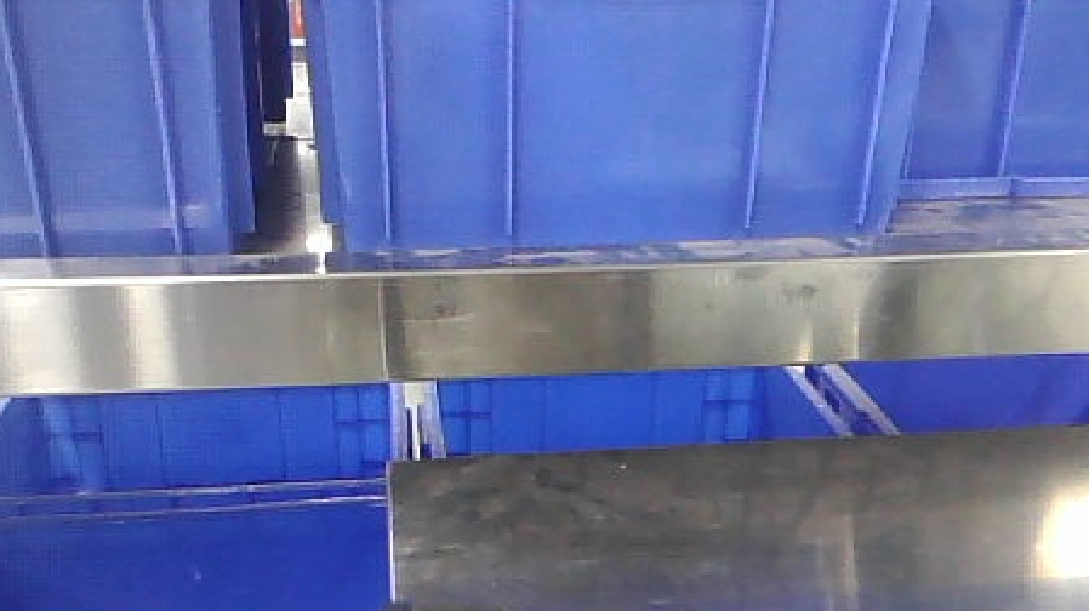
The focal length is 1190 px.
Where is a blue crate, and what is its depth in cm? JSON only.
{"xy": [539, 81], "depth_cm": 61.7}
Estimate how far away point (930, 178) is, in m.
0.767
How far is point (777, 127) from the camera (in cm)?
64.3
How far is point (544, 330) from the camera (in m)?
0.602
